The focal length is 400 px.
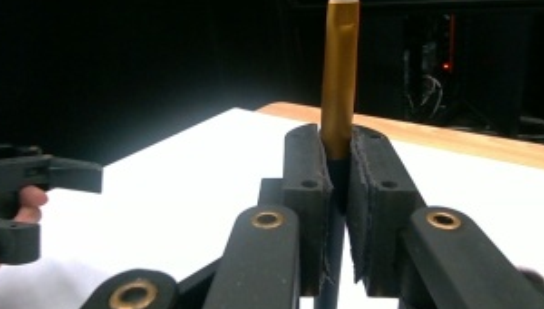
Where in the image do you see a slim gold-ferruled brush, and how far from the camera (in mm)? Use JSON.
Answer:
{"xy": [338, 62], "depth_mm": 94}

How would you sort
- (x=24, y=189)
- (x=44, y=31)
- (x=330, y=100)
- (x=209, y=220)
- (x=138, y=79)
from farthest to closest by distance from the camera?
(x=138, y=79) → (x=44, y=31) → (x=209, y=220) → (x=24, y=189) → (x=330, y=100)

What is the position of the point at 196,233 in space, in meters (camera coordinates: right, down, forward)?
(-0.071, 0.075, 0.384)

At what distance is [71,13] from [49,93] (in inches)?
8.81

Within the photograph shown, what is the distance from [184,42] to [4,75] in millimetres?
554

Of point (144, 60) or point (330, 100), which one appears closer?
point (330, 100)

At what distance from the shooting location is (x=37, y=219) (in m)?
0.31

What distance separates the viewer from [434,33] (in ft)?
6.25

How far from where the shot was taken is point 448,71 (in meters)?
1.95

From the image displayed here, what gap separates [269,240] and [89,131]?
49.17 inches

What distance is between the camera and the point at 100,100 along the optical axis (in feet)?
3.93

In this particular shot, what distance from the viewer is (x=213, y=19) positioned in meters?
1.46

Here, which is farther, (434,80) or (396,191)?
(434,80)

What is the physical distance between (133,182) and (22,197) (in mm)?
205

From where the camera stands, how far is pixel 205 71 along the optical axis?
4.841 ft

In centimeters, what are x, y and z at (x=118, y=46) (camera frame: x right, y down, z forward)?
(-45.9, -32.6, 120.9)

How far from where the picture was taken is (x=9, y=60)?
1.00 metres

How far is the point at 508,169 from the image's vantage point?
383 mm
